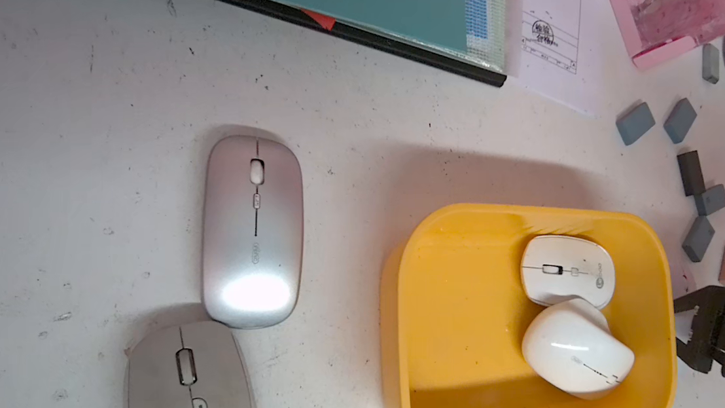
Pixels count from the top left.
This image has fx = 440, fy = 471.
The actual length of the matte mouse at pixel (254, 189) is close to 11 cm.
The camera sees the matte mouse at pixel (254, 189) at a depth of 26 cm.
